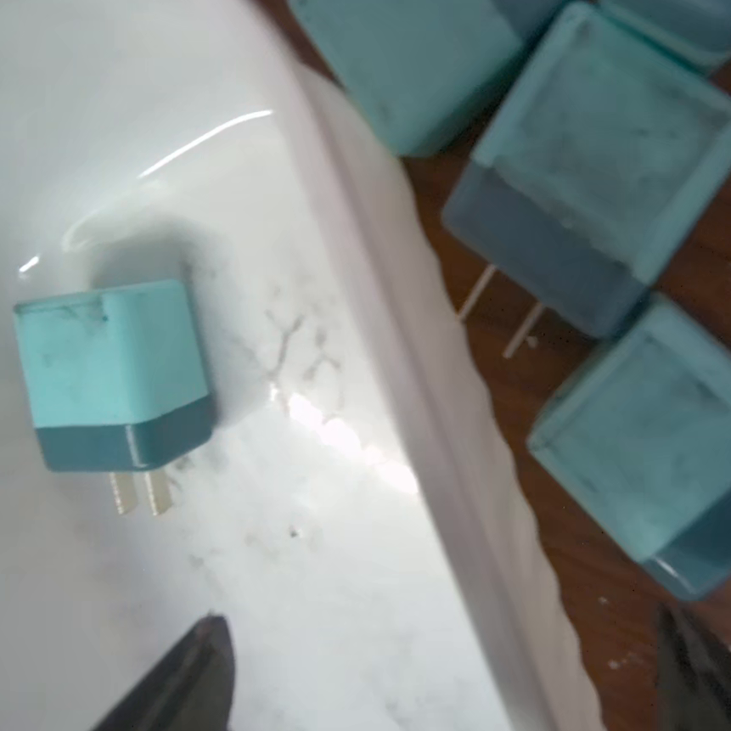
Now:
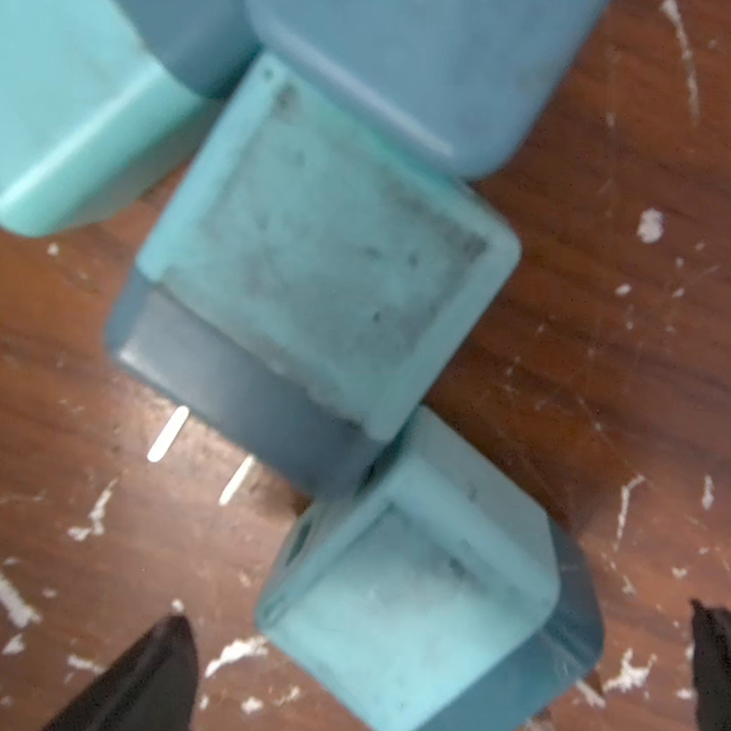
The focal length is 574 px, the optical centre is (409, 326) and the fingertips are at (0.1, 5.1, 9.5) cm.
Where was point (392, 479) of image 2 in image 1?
[648, 320]
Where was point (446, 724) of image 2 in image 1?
[693, 540]
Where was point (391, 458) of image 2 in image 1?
[646, 307]
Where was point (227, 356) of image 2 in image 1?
[532, 218]
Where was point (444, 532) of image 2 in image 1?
[692, 360]
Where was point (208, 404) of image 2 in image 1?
[513, 258]
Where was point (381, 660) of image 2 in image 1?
[637, 476]
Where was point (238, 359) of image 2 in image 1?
[540, 220]
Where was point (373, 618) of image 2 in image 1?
[632, 438]
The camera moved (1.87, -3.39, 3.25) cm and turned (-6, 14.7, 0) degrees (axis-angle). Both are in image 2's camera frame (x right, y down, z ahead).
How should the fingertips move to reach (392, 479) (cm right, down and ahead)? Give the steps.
Match in image 1: (648, 320)
Lens distortion: small
With the camera's turn undone = (648, 320) rotated by (6, -14.7, 0) degrees = (490, 262)
Disparity in y = 262 - 479 = -217 px
Pixels from centre = 262 - 326 = -64 px
Depth = (focal length × move down - pixels from centre × move ahead) / disparity = (574 × (-3.39) - (-64) × 3.25) / (-217) = (-1945.86 - (-208)) / (-217) = -1737.86 / (-217) = 8.0 cm
Right of the camera = (x - centre x) × depth / focal length = (392 - 409) × 8.0 / 574 = -0.2 cm
Down from the camera = (y - centre y) × depth / focal length = (479 - 326) × 8.0 / 574 = 2.1 cm
From the fingertips = (right, down, depth) - fingertips = (-0.2, 2.1, 8.0) - (0.1, 5.1, 9.5) = (-0.3, -3.0, -1.5) cm
Between the fingers? no
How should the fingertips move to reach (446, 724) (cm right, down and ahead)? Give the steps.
Match in image 1: (693, 540)
Lens distortion: small
With the camera's turn undone = (693, 540) rotated by (6, -14.7, 0) degrees = (521, 459)
Disparity in y = 459 - 724 = -265 px
Pixels from centre = 459 - 326 = 133 px
Depth = (focal length × move down - pixels from centre × move ahead) / disparity = (574 × (-3.39) - 133 × 3.25) / (-265) = (-1945.86 - 432.25) / (-265) = -2378.11 / (-265) = 9.0 cm
Right of the camera ≈ 0.6 cm
Down from the camera ≈ 5.8 cm
From the fingertips = (right, down, depth) - fingertips = (0.6, 5.8, 9.0) - (0.1, 5.1, 9.5) = (0.5, 0.7, -0.5) cm
Between the fingers? yes
